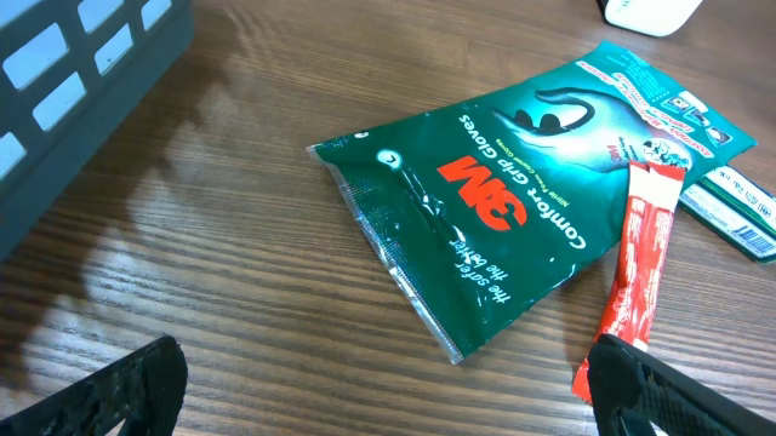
(1) The green bag near x=511, y=207, left or right of the fingertips, and how much (millimetres)? Answer in JSON. Count right as positive.
Solution: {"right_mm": 69}
(2) For alignment with the red stick near x=637, y=273, what lateral step should the arm take (millimetres)? Answer in JSON. Use signs: + is right.
Solution: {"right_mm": 135}
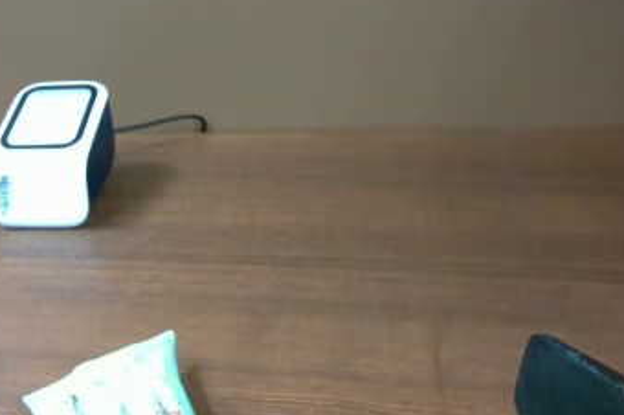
(3) The wipes pack near x=123, y=412, left or right of the fingertips, and how much (millimetres)? Answer in JSON. Count right as positive.
Solution: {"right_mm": -51}
(4) For alignment with the scanner near x=44, y=158, what lateral step should the arm take (millimetres)? Answer in JSON. Positive means right.
Solution: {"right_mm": -152}
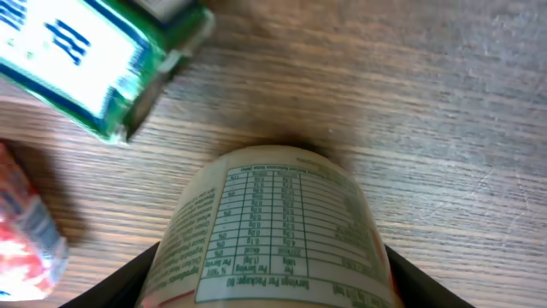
(5) The printed nutrition label near x=273, y=231, left or right of the fingertips, and how much (millimetres)? Answer in JSON. Count right as positive.
Solution: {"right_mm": 1}
